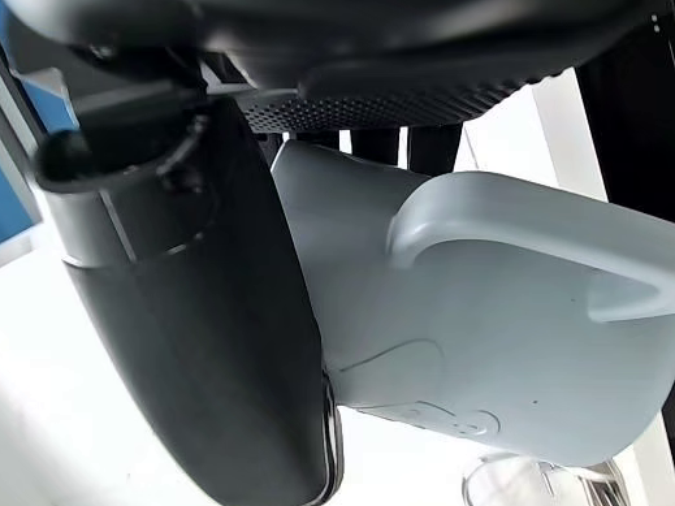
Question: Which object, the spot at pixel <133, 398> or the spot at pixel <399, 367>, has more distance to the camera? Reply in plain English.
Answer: The spot at pixel <399, 367> is further away.

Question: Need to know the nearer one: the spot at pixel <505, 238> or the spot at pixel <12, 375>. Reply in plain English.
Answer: The spot at pixel <505, 238>, by the look of it.

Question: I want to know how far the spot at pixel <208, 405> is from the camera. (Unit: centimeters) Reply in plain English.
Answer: Its depth is about 6.4 cm.

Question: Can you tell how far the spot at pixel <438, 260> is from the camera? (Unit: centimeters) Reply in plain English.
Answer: Approximately 8.7 cm.

